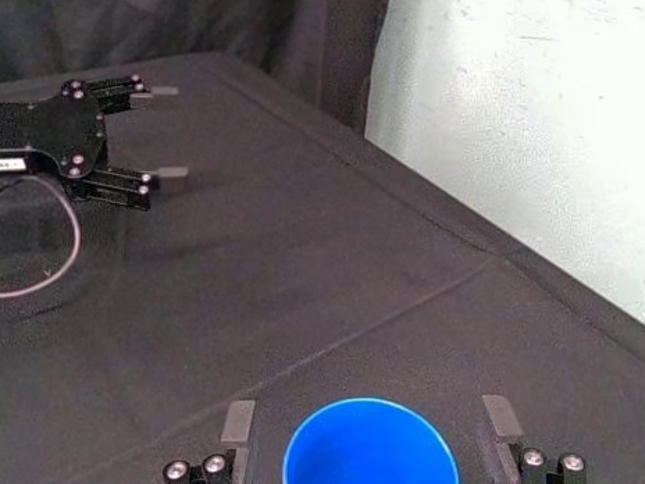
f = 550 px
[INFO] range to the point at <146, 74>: 0.762 m
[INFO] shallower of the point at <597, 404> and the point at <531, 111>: the point at <597, 404>
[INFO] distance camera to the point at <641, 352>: 0.385 m
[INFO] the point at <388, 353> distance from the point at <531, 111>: 0.512 m
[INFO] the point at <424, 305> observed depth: 0.418 m
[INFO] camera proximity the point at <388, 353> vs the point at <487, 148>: the point at <388, 353>
